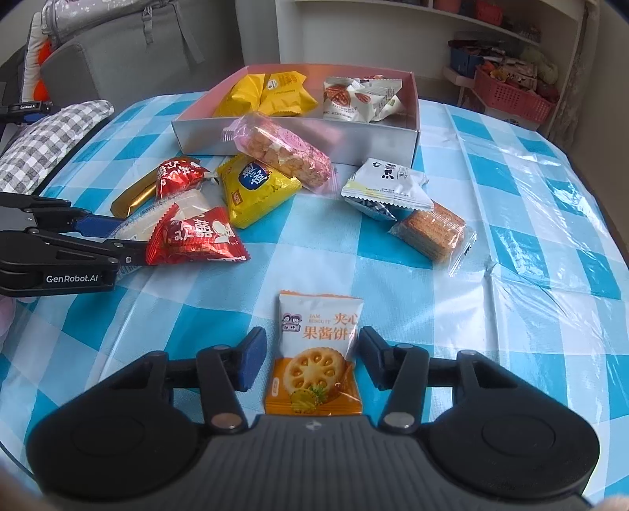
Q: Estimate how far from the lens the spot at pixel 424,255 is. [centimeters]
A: Maybe 20.0 cm.
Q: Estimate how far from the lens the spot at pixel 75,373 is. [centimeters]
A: Maybe 15.3 cm.
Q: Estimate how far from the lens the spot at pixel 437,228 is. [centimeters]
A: Maybe 18.9 cm.
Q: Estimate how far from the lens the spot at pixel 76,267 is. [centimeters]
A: Maybe 11.8 cm.
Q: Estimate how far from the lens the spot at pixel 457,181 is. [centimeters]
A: Maybe 24.8 cm.
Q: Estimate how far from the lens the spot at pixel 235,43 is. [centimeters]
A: Maybe 88.2 cm.
